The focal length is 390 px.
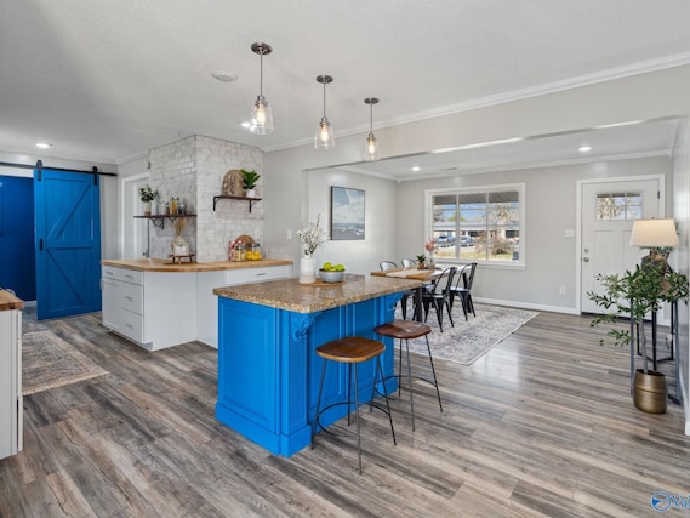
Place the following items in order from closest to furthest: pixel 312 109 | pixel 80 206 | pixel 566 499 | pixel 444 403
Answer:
pixel 566 499, pixel 444 403, pixel 312 109, pixel 80 206

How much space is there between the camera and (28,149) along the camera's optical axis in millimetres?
5485

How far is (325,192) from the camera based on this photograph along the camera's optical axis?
6.40 m

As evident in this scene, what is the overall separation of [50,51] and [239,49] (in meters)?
1.25

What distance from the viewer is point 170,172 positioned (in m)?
5.05

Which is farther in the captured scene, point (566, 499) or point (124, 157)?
point (124, 157)

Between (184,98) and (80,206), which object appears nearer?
(184,98)

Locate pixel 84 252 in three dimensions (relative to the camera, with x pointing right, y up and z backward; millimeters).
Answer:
(-4055, 93, -6055)

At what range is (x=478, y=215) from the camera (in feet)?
24.0

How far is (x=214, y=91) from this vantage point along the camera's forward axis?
10.6ft

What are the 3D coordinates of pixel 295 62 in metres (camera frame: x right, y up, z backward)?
(-0.34, 1.34, -2.69)

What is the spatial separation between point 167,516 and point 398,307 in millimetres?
5393

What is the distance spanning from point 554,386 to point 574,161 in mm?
4188

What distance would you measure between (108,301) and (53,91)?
2.55 metres

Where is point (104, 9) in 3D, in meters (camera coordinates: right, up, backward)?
(-1.27, 1.32, -2.06)

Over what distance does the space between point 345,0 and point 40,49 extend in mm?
2022

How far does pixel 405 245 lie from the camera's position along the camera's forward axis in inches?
322

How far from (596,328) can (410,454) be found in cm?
437

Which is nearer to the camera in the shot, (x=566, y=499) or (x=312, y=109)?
(x=566, y=499)

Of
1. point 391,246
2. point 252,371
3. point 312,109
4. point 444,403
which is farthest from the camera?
point 391,246

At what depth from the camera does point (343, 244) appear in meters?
6.84

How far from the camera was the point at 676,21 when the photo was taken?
223 cm

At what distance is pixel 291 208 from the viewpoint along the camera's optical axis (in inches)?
196
